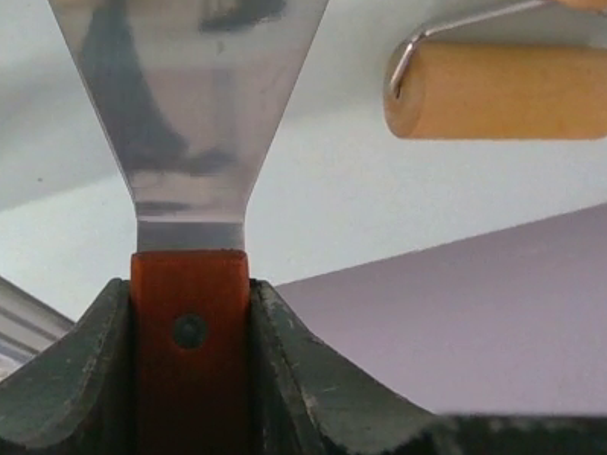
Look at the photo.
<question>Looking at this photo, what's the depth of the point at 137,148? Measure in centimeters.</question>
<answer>11.1</answer>
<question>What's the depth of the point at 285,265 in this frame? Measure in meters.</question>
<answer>0.454</answer>
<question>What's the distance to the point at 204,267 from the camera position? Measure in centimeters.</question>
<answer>12.0</answer>
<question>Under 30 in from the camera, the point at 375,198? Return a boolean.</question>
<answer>True</answer>
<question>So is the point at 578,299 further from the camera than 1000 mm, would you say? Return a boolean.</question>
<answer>False</answer>
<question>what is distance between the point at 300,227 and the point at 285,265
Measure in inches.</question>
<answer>2.0</answer>
